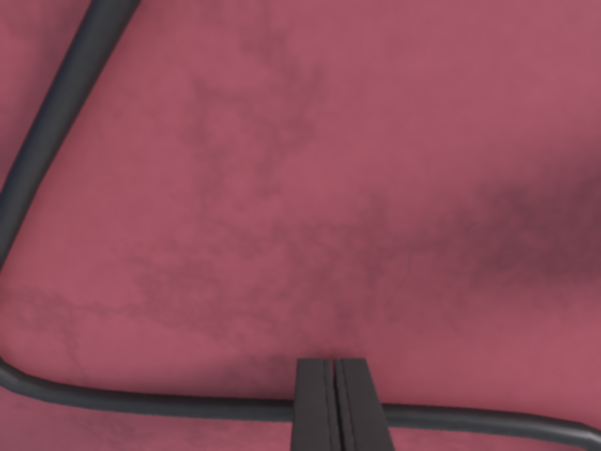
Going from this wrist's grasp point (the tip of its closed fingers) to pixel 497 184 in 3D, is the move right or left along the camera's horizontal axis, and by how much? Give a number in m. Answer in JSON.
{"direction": "right", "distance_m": 0.033}

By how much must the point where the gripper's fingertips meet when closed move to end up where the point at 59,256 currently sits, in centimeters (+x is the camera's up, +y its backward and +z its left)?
(3.9, 0.5, 7.4)

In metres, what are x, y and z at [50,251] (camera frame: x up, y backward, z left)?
(-0.007, -0.111, 0.068)

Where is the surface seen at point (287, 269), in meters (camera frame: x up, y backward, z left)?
(-0.011, -0.104, 0.003)

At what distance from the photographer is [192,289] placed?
11.2 cm

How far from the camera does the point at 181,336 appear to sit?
12.2cm

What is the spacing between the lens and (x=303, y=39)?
76 millimetres

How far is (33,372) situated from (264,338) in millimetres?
86

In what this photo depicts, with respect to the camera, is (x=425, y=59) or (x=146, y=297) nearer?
(x=425, y=59)

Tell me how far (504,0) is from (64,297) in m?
0.130

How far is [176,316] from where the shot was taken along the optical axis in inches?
4.64

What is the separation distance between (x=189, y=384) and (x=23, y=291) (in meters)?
0.057

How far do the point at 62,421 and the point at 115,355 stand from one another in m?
0.050

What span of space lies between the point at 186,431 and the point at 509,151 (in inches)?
5.44

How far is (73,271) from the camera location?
11.4 cm

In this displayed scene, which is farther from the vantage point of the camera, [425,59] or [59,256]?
[59,256]

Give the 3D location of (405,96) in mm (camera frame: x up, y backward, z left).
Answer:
(25, -79, -20)

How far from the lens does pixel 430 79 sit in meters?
0.077

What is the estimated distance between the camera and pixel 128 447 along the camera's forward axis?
15.8cm

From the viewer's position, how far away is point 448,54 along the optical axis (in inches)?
2.93

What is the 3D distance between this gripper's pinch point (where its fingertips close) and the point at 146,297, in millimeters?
59

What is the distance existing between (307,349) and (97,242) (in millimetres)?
65

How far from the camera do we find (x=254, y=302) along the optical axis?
111 mm
